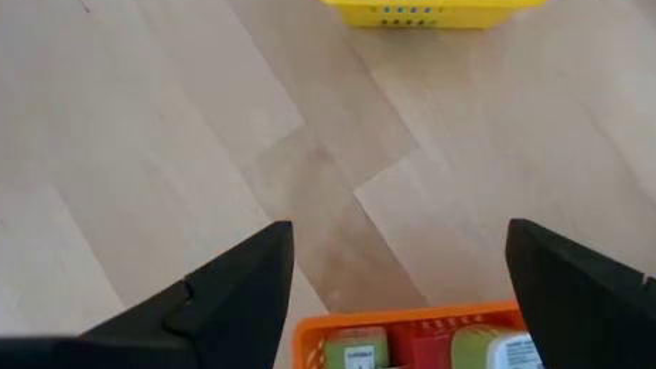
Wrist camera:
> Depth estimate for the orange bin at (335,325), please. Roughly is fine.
It's about 199 millimetres away.
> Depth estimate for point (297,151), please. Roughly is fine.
It's about 266 millimetres away.
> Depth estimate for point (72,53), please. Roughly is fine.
It's about 281 millimetres away.
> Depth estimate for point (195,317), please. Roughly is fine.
It's about 64 millimetres away.
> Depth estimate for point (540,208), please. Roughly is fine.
It's about 254 millimetres away.
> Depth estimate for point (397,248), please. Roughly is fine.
It's about 257 millimetres away.
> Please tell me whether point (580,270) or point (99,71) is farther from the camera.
That's point (99,71).
